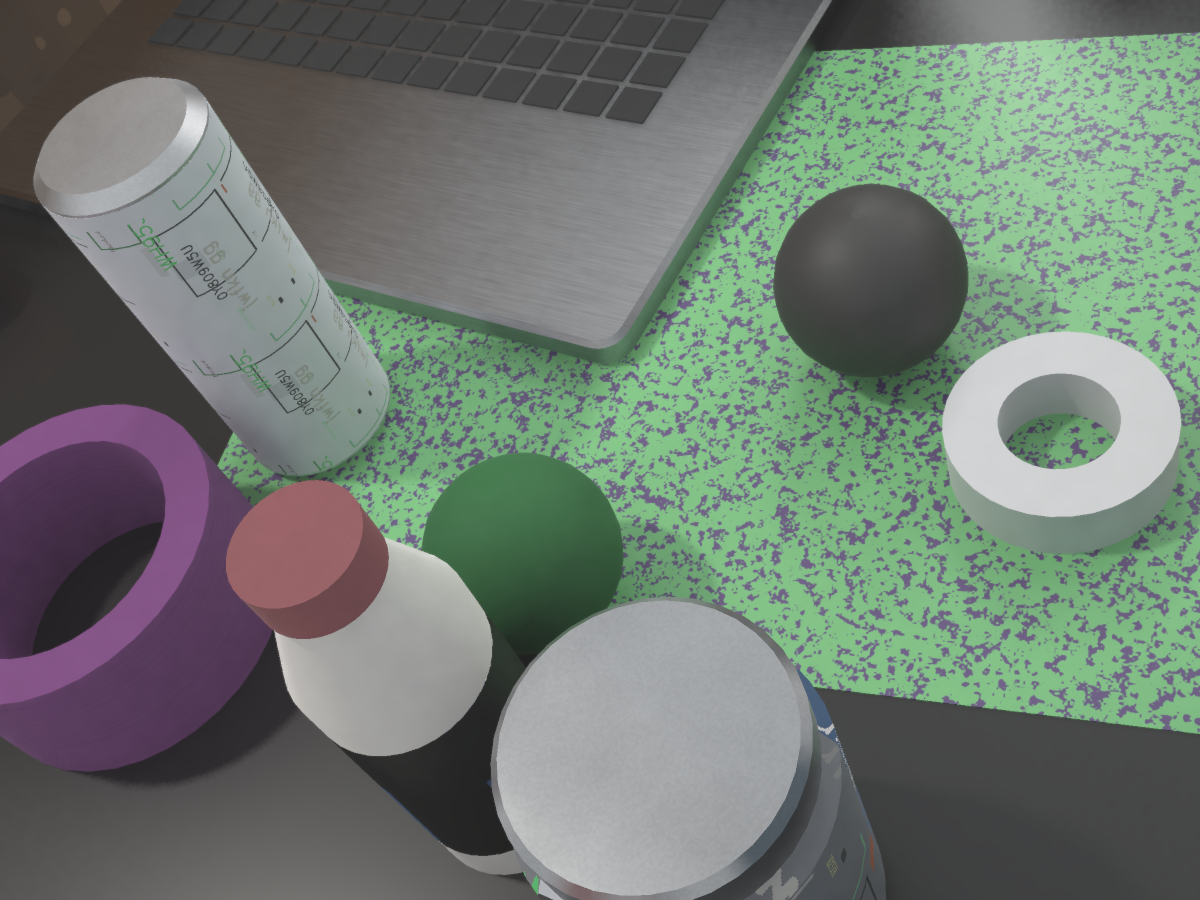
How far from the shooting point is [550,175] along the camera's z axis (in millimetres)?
510

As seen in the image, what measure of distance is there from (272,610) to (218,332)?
0.16m

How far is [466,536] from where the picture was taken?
0.37 meters

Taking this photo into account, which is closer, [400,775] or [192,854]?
[400,775]

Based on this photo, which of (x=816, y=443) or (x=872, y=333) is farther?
(x=816, y=443)

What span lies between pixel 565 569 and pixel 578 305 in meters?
0.13

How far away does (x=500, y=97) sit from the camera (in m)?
0.54

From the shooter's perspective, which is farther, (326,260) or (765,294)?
(326,260)

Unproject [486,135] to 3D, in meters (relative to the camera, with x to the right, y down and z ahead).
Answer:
(-0.043, -0.119, 0.533)

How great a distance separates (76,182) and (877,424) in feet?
0.78

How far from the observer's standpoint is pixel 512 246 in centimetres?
49.5

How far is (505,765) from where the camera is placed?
0.926 feet

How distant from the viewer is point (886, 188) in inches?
15.96

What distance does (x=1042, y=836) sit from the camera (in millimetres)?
341

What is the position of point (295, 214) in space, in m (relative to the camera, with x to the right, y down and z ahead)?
(-0.116, -0.090, 0.539)

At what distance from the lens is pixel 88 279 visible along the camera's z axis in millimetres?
573

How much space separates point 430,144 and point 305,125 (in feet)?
0.21

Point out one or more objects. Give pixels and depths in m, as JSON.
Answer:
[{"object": "can", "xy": [213, 271], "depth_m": 0.397}]
